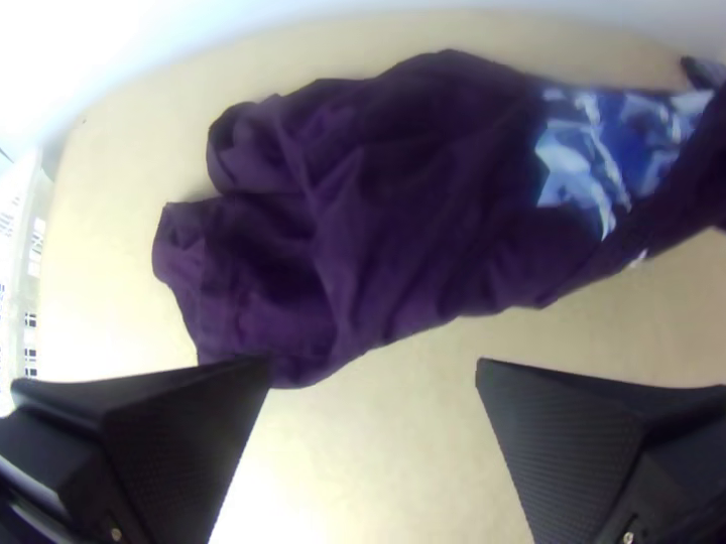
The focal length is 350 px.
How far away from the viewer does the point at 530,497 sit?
7.0cm

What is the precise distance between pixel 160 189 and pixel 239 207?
0.389ft

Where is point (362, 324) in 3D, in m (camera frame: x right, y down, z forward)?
(0.000, 0.032, 0.207)

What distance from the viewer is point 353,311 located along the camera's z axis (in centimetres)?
20.5

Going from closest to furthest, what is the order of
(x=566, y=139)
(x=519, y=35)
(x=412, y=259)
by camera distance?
(x=412, y=259) → (x=566, y=139) → (x=519, y=35)

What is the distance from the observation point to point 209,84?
0.324 m

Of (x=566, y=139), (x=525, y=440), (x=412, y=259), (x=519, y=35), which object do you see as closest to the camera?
(x=525, y=440)

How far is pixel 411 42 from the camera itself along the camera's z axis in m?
0.328

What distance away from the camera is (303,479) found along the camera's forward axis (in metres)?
0.213

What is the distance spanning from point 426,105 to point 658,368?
30.9cm

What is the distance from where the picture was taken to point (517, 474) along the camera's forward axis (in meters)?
0.078

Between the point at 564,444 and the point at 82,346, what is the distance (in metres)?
0.365

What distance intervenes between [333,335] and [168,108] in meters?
0.323

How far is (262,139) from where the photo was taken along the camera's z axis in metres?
0.252

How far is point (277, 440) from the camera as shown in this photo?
221 millimetres

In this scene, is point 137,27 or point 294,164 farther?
point 137,27

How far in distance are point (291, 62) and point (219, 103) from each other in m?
0.089

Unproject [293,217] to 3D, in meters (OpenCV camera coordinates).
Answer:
(-0.049, -0.039, 0.240)

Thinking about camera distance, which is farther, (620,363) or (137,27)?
(137,27)

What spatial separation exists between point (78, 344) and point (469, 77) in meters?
0.448

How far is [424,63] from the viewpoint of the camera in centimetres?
28.4

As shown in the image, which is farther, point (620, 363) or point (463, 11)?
point (463, 11)

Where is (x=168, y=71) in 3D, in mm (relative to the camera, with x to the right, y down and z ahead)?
(-251, -260, 342)
